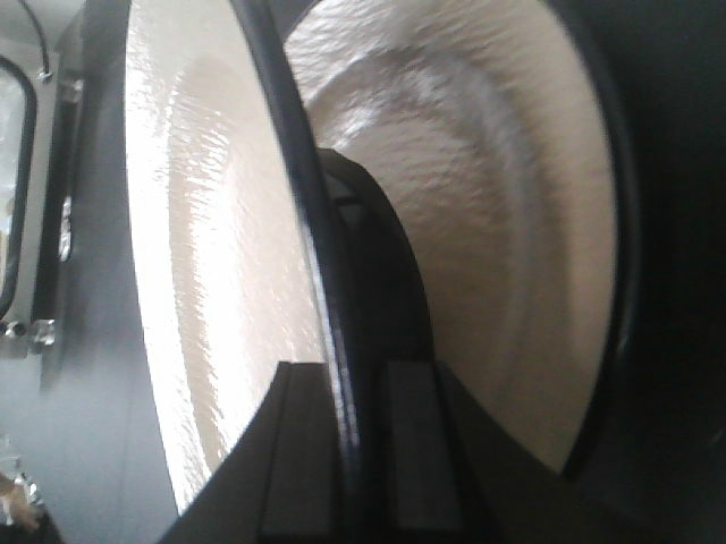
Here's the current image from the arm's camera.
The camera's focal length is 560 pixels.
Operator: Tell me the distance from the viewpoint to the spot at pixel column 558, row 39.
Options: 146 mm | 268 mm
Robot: 146 mm
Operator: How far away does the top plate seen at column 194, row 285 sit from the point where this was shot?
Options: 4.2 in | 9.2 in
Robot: 9.2 in
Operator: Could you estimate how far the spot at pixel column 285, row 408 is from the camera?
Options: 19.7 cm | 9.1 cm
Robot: 9.1 cm
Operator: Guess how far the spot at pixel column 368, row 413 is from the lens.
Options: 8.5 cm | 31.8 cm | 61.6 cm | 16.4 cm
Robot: 8.5 cm
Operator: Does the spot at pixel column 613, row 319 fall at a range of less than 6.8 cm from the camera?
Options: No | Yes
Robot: No
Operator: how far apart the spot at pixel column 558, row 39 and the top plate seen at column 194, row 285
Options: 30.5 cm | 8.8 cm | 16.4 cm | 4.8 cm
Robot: 16.4 cm
